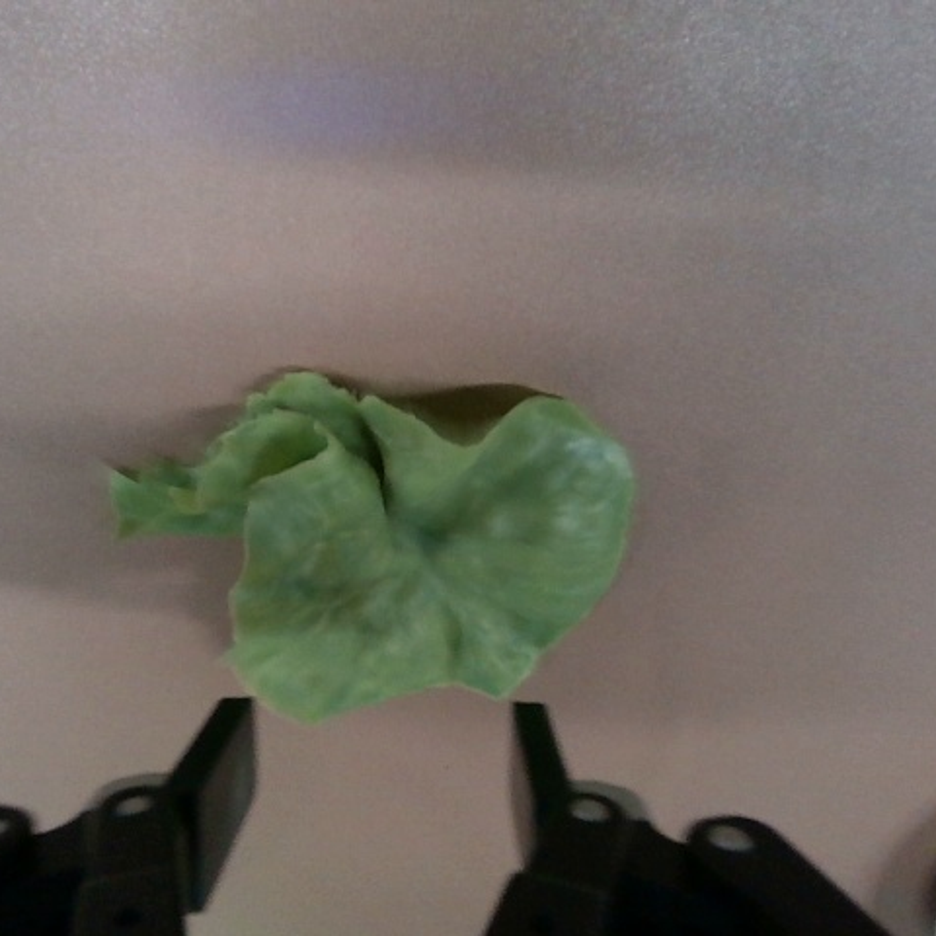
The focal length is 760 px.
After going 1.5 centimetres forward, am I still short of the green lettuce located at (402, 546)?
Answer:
yes
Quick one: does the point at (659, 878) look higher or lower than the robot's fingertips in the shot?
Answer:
lower
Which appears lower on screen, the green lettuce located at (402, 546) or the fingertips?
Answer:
the fingertips
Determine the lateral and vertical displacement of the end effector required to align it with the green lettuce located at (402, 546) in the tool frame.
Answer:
right by 0.4 centimetres, up by 4.3 centimetres
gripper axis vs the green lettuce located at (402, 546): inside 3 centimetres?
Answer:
no
